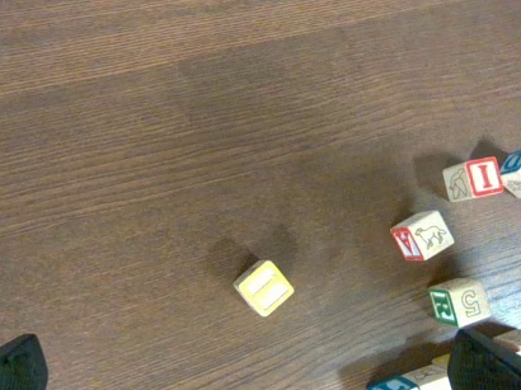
<question>Distance from the end of the fingers to the red-bordered block near <482, 168>, please. Use m.</question>
<answer>0.312 meters</answer>
<question>Find the left/right offset of the yellow-bordered block near <264, 289> relative to the tips of the gripper. Use m.</question>
<answer>right: 0.010 meters</answer>
<question>From the tips of the fingers, how far forward along the approach axis is the yellow-bordered block near <264, 289>? Use m.</question>
<answer>0.167 meters</answer>
